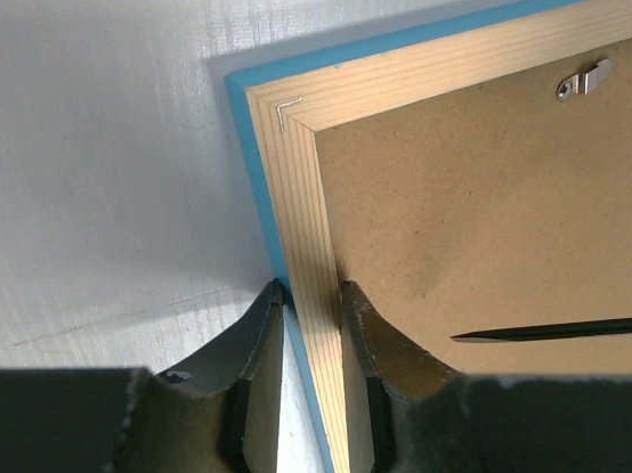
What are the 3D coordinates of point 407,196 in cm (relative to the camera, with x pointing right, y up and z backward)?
(2.9, 1.2, -13.9)

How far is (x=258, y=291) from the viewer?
143 millimetres

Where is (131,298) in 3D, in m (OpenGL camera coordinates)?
(-0.053, -0.018, -0.128)

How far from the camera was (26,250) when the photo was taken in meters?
0.111

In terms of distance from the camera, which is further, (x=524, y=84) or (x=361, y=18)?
(x=524, y=84)

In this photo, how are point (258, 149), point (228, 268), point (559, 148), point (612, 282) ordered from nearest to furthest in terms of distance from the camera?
point (258, 149) < point (228, 268) < point (559, 148) < point (612, 282)

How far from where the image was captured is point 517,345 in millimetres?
205

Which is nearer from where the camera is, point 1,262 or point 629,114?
point 1,262

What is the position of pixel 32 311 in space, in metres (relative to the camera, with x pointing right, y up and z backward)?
(-0.076, -0.020, -0.119)

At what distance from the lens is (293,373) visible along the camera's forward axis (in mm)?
166

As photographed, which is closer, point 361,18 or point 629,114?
point 361,18

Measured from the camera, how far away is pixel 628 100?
0.529 ft

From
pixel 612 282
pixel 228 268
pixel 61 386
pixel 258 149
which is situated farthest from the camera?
pixel 612 282

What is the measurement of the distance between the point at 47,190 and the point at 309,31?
0.076 metres

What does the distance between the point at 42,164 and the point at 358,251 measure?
89 mm

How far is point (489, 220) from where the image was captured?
0.160 metres

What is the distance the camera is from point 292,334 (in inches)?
5.81

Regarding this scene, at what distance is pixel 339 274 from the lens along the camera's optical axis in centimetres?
14.2

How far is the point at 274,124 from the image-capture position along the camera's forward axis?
102mm

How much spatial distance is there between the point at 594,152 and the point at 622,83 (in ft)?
0.082

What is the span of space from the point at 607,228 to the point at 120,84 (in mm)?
197

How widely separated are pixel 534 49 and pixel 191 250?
0.112m

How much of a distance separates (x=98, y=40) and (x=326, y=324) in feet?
0.316
